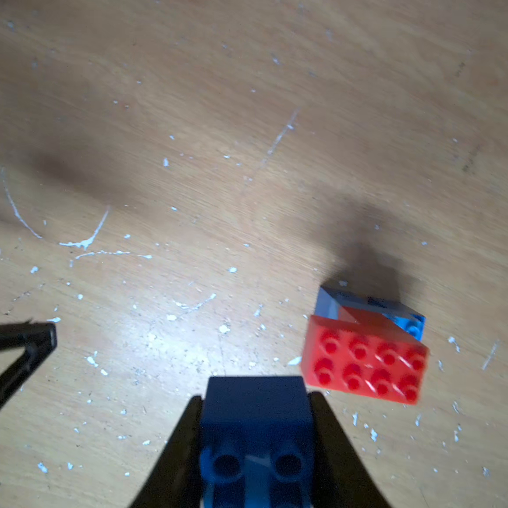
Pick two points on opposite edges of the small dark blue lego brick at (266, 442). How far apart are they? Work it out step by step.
Physical size ≈ 2.9 cm
Edges: (199, 442), (314, 442)
Size in the image = 314 - 199 = 115 px
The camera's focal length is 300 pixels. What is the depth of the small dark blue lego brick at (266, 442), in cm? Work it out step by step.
Distance from the camera = focal length · physical size / size in the image = 300 · 2.9 / 115 = 7.6 cm
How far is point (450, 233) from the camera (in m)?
0.27
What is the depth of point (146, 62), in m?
0.25
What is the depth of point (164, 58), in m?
0.25
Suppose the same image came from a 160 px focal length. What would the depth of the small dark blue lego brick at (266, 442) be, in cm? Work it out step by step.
Distance from the camera = focal length · physical size / size in the image = 160 · 2.9 / 115 = 4.0 cm
